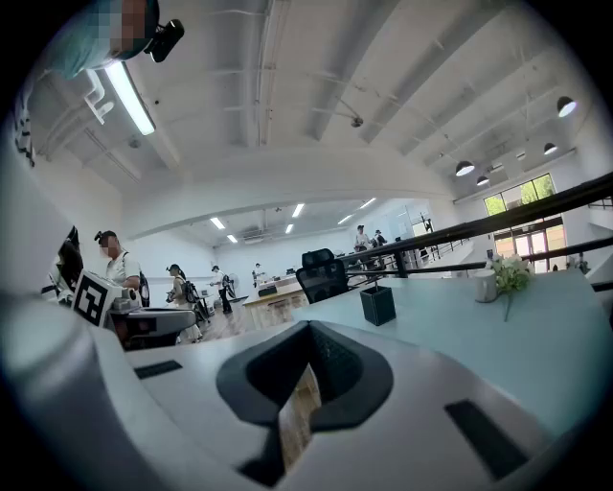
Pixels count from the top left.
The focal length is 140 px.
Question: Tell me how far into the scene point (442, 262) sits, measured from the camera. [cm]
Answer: 360 cm

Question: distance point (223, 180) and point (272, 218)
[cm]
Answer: 274 cm

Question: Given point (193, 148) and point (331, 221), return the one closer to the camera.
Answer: point (193, 148)

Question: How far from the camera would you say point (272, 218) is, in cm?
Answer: 499 cm

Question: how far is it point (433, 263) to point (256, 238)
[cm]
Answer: 600 cm

